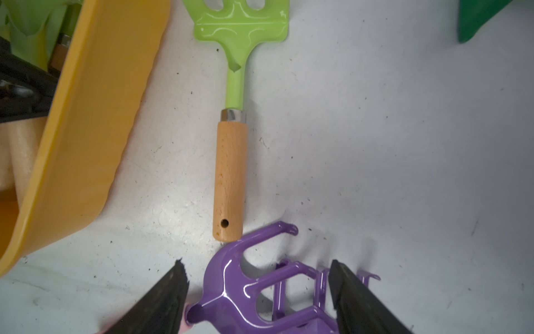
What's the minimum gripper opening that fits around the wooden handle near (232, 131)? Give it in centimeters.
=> 2.1cm
